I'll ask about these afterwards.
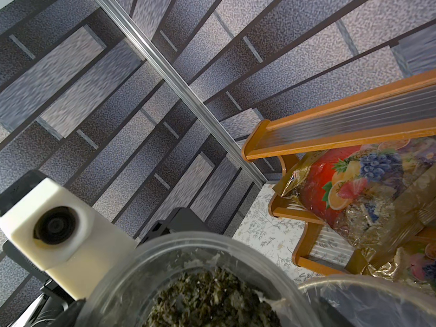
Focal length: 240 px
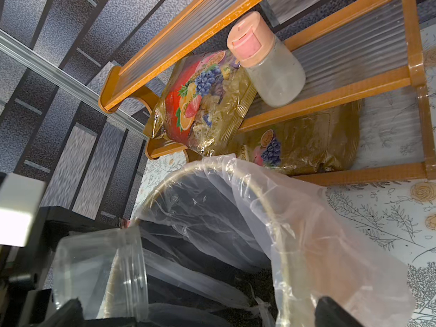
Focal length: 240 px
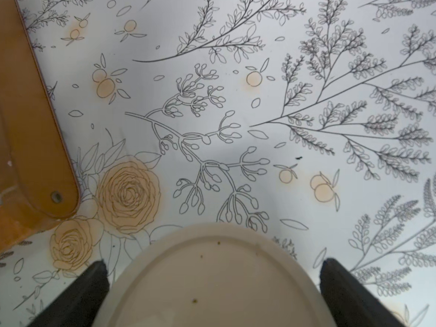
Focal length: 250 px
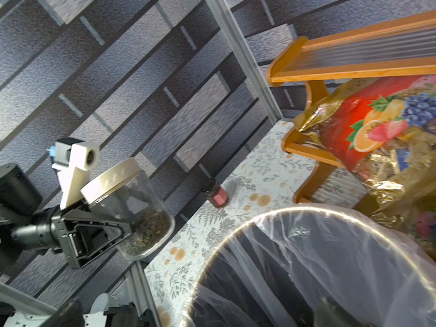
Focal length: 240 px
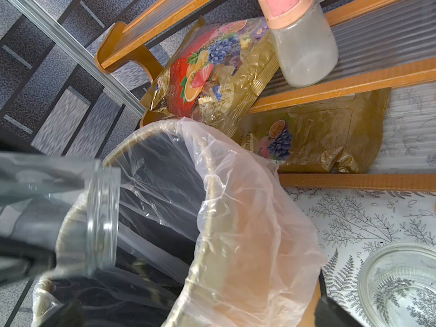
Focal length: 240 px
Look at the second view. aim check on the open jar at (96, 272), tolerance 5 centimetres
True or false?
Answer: false
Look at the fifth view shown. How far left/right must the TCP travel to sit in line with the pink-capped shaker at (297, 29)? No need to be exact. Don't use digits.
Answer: right: ten centimetres
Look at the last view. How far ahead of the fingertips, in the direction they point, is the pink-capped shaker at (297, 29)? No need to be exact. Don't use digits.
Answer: twenty-three centimetres
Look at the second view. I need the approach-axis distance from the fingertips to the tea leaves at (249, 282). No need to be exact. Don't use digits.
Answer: twenty-three centimetres
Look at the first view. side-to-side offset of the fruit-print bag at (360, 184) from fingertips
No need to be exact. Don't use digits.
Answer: right: twenty-five centimetres
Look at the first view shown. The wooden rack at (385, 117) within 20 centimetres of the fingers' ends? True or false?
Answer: false
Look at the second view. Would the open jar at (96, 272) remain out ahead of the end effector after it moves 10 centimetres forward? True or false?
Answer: false
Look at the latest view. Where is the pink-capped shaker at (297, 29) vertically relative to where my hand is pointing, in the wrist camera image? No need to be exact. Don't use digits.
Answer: up: eleven centimetres
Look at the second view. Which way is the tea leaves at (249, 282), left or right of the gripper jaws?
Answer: right
